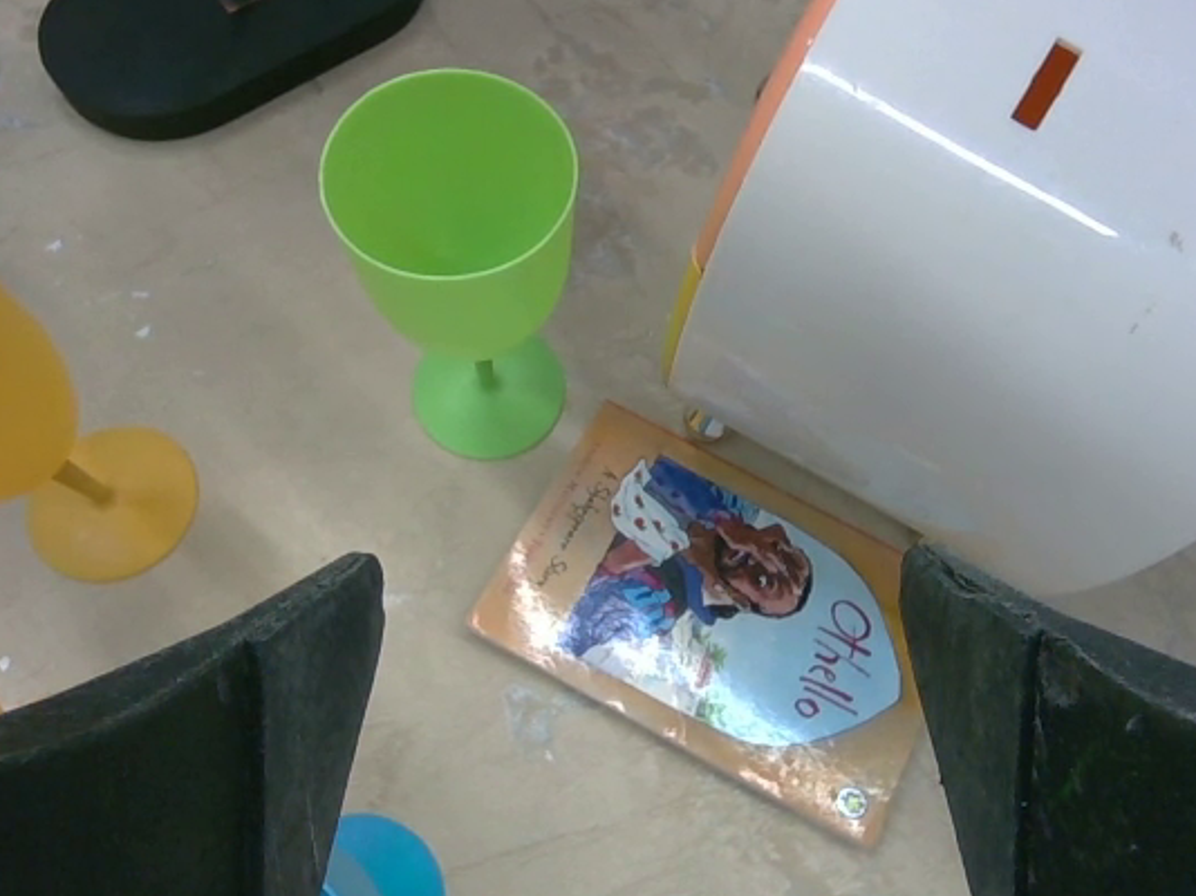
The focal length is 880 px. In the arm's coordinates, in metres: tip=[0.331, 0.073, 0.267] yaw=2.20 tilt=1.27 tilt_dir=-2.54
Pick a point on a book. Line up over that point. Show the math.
Book: pixel (681, 592)
Where the gripper would land: (592, 718)
Gap right in the picture ≈ 0.040 m
Gap up in the picture ≈ 0.056 m
Picture right, in the arm's axes = (cos(yaw), sin(yaw)) = (cos(2.20), sin(2.20)) = (-0.589, 0.808)
Picture up, in the arm's axes = (-sin(yaw), cos(yaw)) = (-0.808, -0.589)
Move = gap right * picture right + gap up * picture up = 0.040 * (-0.589, 0.808) + 0.056 * (-0.808, -0.589) = (-0.069, -0.001) m
Goal = tip + move = (0.331, 0.073) + (-0.069, -0.001) = (0.262, 0.072) m
Distance to move = sqrt((-0.069)^2 + (-0.001)^2) = 0.069 m
Lined up already (within 0.02 m)? 0.069 >= 0.02, so no
